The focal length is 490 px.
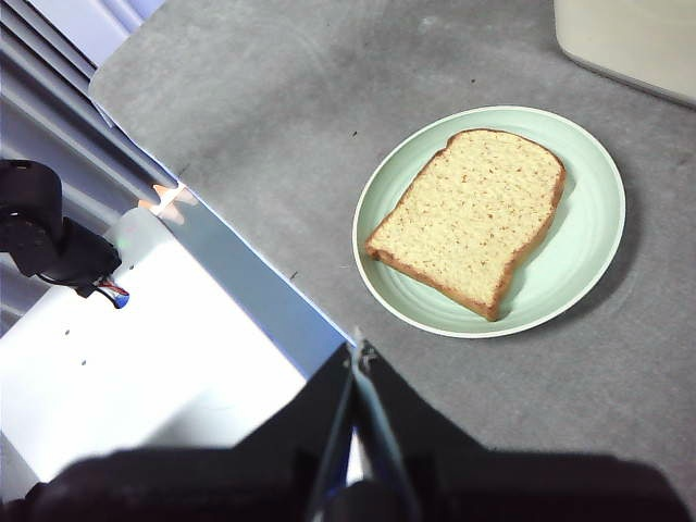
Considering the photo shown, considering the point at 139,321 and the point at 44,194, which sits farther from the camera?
the point at 139,321

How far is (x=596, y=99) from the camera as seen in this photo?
40.2cm

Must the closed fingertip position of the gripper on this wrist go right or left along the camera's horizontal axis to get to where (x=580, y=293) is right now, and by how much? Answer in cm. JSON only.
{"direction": "right", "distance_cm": 14.4}

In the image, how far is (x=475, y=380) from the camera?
0.34 metres

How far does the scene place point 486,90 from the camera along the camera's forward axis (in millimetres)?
450

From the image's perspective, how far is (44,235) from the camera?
1.383 feet

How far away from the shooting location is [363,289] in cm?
40.5

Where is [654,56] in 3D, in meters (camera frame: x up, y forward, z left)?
(0.142, 0.343, -0.208)

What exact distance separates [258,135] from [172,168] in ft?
0.36

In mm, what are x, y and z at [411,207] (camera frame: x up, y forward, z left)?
(42, 391, -44)

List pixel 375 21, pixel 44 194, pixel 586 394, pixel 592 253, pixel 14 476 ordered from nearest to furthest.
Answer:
pixel 586 394 < pixel 592 253 < pixel 44 194 < pixel 14 476 < pixel 375 21

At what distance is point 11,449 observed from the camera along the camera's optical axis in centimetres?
46.8

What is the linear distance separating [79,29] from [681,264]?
135.6cm

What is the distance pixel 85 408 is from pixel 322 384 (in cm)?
44.5

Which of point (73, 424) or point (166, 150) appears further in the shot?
point (166, 150)

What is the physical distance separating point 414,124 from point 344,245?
0.448ft

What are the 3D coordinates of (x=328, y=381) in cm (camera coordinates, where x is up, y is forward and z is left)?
(-2.6, 10.4, 0.6)

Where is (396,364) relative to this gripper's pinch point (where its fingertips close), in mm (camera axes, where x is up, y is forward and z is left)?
(-53, 233, -30)

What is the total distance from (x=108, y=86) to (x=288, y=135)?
1.159ft

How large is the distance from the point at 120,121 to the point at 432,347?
528 millimetres

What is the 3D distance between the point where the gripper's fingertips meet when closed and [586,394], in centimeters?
23.6

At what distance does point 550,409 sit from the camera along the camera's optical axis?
314 millimetres

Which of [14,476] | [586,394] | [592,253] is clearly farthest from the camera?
[14,476]

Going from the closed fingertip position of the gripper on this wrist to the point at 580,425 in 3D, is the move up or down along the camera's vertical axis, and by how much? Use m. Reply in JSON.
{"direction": "down", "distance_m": 0.077}

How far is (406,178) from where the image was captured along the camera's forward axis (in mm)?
425

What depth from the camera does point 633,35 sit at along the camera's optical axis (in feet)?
1.12

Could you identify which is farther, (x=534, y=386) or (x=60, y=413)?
(x=60, y=413)
